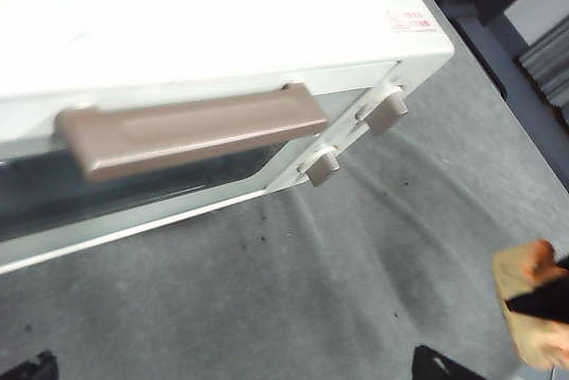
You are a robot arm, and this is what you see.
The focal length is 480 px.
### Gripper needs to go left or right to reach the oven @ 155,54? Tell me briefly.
Left, I think.

